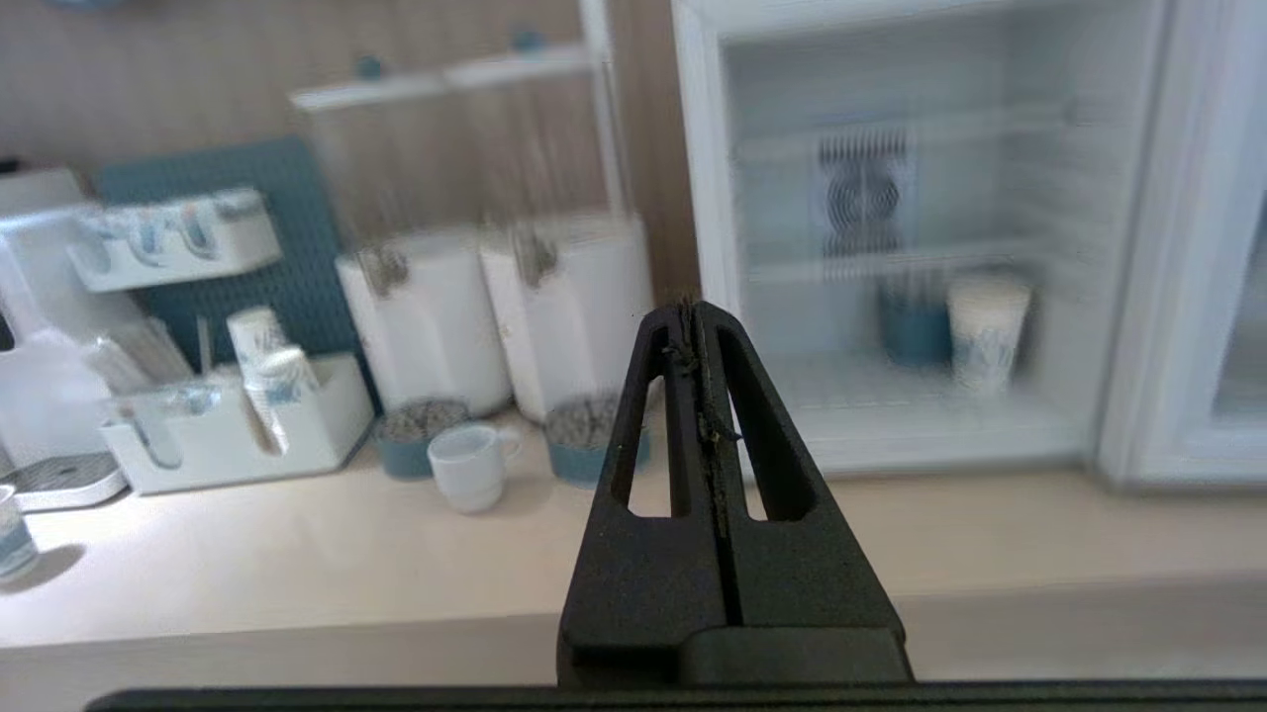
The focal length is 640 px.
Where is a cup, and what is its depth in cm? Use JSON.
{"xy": [464, 467], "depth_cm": 66.5}
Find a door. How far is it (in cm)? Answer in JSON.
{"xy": [1204, 298], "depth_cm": 49.0}
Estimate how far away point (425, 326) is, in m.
0.81
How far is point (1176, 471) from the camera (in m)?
0.55
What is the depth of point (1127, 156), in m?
0.50
